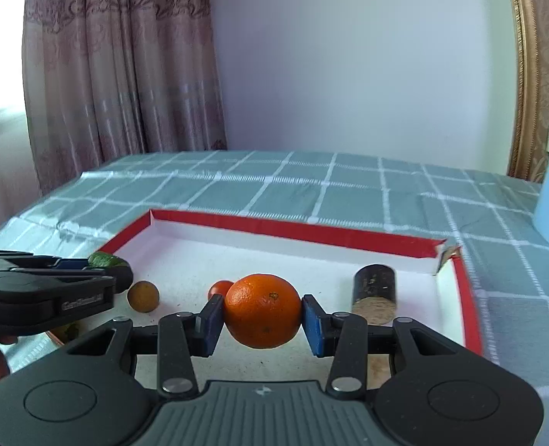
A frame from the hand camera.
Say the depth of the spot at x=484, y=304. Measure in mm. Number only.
196
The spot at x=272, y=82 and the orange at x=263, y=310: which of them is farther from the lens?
spot at x=272, y=82
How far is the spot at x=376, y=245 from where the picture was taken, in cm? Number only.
24.4
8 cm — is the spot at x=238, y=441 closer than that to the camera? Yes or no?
yes
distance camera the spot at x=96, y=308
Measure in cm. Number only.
12.6
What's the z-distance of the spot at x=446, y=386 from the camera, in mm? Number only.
49
